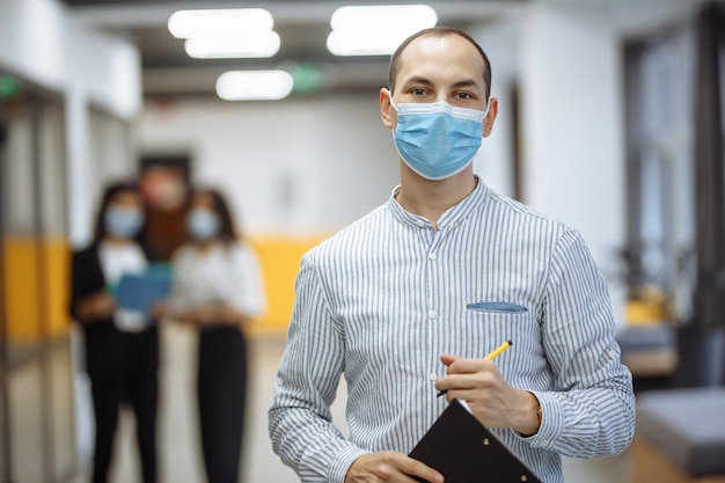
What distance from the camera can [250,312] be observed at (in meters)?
5.05

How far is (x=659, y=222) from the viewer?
9.37 meters

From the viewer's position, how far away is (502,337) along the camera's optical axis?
1673 millimetres

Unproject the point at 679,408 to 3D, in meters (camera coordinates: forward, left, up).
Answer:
(4.82, -1.57, -0.83)

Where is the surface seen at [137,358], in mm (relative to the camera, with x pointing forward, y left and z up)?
(4918, 1140, -592)

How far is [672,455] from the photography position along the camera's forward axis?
439 cm

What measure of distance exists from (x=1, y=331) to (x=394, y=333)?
3.45 meters

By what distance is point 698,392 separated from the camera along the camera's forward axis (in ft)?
17.5

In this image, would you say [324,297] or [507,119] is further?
[507,119]

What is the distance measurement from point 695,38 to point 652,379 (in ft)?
8.27

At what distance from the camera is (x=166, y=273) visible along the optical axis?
5047mm

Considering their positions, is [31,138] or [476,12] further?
[476,12]

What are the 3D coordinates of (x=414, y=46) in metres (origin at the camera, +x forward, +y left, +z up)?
(1.70, -0.09, 0.34)

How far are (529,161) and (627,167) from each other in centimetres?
237

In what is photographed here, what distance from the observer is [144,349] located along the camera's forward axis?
4930mm

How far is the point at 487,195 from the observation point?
5.87 feet

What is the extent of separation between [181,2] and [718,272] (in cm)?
418

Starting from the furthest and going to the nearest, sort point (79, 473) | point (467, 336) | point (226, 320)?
point (79, 473) > point (226, 320) > point (467, 336)

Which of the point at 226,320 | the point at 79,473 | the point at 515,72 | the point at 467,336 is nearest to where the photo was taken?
the point at 467,336

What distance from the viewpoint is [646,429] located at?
191 inches

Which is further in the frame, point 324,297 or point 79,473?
point 79,473

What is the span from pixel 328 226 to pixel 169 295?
1017cm

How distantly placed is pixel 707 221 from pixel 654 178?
2.35 metres
